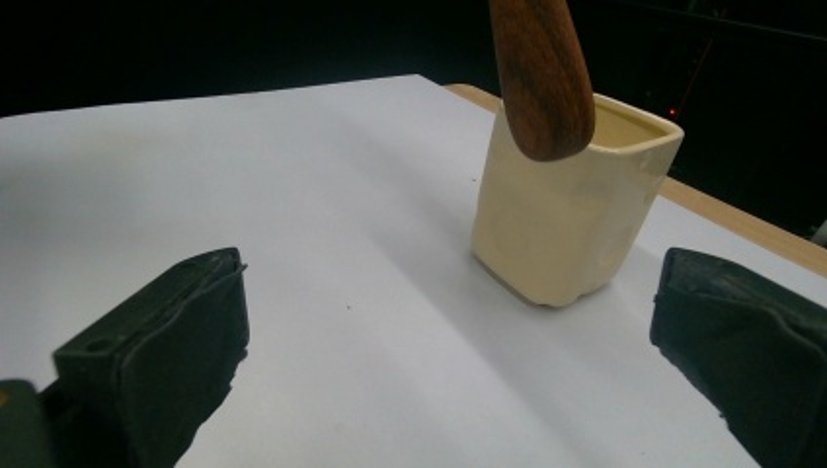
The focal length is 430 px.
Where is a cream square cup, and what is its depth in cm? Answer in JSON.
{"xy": [560, 209], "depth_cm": 21.8}
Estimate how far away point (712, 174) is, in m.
1.485
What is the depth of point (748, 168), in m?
1.368
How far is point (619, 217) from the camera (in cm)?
22.7
